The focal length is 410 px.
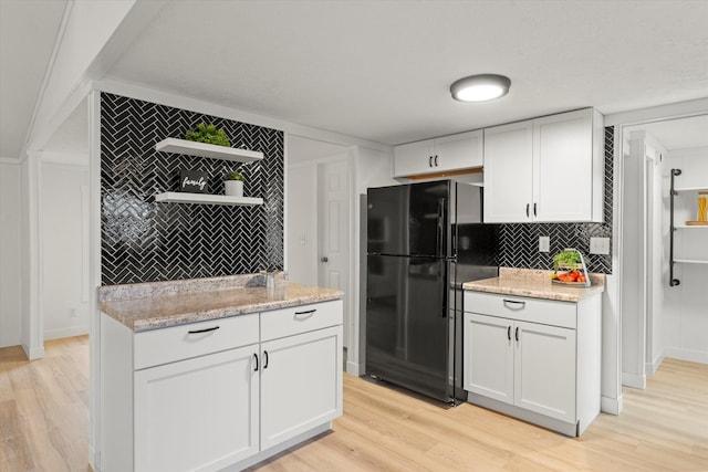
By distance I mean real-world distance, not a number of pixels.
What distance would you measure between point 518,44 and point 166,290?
2.35 metres

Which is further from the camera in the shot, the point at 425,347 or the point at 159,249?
the point at 425,347

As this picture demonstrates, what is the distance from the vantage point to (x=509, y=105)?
110 inches

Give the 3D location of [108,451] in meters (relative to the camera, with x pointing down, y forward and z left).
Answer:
(1.11, 2.09, 1.26)

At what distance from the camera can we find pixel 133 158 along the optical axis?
2.41 meters

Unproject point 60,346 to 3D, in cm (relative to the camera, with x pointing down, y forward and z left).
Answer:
(127, 468, 338)

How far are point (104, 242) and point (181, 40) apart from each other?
1.21 metres

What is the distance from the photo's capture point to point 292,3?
5.06 feet

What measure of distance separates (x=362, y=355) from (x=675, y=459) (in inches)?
92.6

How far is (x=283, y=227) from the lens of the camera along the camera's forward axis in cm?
313

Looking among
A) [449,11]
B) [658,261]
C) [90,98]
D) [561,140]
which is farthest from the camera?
[658,261]

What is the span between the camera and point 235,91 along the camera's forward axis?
8.22 ft

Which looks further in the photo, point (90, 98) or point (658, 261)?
point (658, 261)

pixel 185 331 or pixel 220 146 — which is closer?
pixel 185 331

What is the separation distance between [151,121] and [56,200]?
3.38m

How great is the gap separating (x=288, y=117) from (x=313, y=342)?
5.52 ft

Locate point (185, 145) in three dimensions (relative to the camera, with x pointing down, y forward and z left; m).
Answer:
(-0.53, 2.36, 0.98)

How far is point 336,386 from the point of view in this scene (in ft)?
8.71

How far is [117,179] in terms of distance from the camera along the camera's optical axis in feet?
7.72

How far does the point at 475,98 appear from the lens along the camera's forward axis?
7.98ft

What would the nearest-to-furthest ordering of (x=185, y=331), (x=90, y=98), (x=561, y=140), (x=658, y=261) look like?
(x=185, y=331) < (x=90, y=98) < (x=561, y=140) < (x=658, y=261)

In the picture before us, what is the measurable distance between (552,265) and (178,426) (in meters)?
2.91

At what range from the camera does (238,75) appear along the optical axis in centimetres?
227
